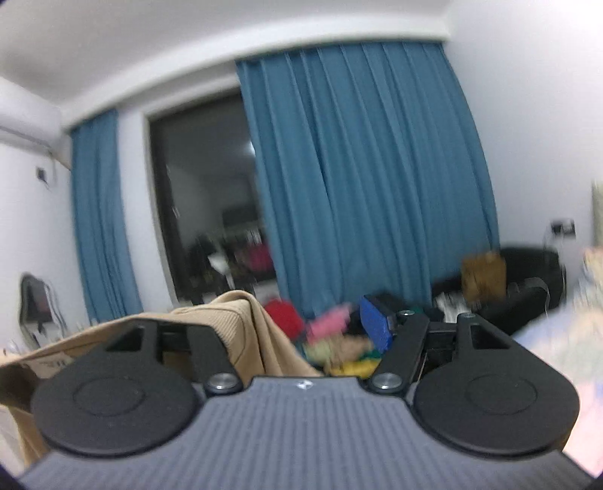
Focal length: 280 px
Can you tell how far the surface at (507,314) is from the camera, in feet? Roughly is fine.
3 ft
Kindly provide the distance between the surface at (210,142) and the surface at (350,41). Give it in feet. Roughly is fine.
4 ft
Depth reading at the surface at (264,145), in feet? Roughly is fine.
6 ft
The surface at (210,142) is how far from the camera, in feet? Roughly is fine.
6 ft
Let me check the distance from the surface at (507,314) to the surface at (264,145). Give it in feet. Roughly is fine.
5 ft
